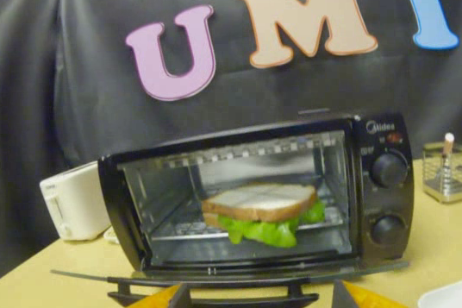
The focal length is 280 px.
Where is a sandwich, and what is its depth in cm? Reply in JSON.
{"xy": [261, 210], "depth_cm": 28.5}
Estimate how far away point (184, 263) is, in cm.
33.0
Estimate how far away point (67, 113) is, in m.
0.807
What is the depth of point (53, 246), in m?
0.535
